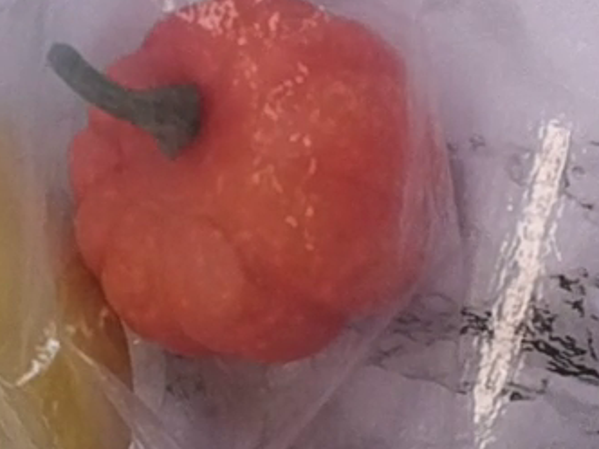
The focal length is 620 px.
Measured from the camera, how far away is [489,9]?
5.84 inches

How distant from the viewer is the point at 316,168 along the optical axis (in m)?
0.113

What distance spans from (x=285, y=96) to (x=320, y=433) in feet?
0.258

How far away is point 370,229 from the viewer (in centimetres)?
11.4

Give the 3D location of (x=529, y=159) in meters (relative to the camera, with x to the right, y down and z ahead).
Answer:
(0.054, -0.015, 0.138)

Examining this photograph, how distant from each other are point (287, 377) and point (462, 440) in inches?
1.73

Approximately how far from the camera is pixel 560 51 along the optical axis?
13.9cm

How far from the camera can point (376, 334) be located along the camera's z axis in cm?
13.6

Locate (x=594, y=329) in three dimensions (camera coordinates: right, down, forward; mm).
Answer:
(65, 21, 124)

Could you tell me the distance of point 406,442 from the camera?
0.134 metres

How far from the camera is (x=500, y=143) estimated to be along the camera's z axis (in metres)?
0.141

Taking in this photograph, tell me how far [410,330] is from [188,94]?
0.072 meters

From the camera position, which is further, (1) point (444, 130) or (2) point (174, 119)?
(1) point (444, 130)

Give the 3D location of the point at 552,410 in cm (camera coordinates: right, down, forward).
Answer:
(5.6, 3.9, 12.4)

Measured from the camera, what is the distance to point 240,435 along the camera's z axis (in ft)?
0.470

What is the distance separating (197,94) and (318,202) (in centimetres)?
3.4

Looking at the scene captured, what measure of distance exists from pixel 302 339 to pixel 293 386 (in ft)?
0.094

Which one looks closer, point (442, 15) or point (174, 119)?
point (174, 119)

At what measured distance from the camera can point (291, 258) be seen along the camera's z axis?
4.46 inches
